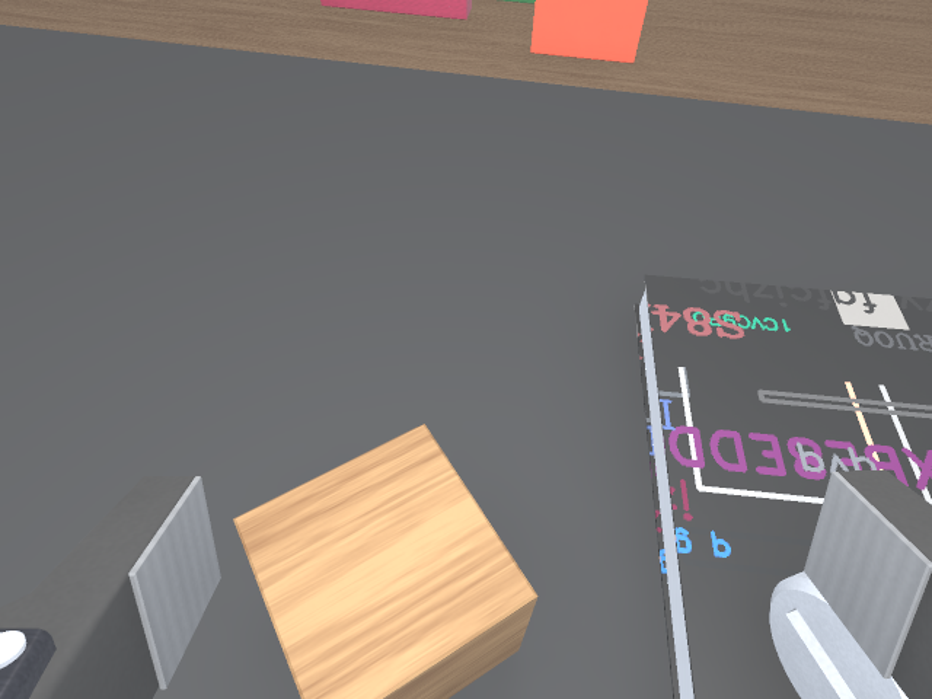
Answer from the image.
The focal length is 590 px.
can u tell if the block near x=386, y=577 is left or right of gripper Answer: Left.
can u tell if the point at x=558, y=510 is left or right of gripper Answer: Right.
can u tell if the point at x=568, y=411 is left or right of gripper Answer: Right.
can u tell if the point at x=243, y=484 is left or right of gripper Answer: Left.
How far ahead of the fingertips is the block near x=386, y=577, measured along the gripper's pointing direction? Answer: 1.7 centimetres.
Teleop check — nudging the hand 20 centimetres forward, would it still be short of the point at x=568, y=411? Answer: No.
